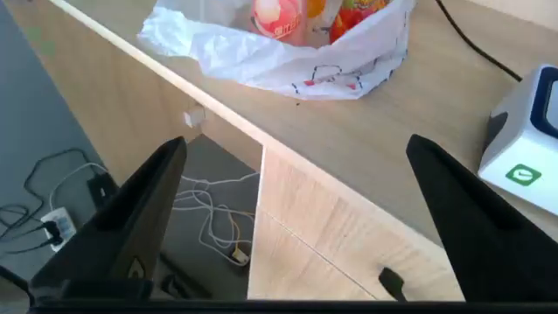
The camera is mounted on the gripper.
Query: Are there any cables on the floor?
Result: Yes, there are.
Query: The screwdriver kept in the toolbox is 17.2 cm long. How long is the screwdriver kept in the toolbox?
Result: The screwdriver is 17.2 cm long.
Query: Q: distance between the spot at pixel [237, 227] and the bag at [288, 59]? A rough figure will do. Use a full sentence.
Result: The Euclidean distance from the spot at pixel [237, 227] to the bag at [288, 59] measures 39 inches.
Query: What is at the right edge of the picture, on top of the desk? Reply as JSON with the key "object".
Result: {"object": "white device with a green logo"}
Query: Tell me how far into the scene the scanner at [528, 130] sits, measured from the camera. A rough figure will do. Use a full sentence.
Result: In camera coordinates, the scanner at [528, 130] has a depth of 9 inches.
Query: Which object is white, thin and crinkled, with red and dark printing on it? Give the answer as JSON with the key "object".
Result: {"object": "plastic bag"}
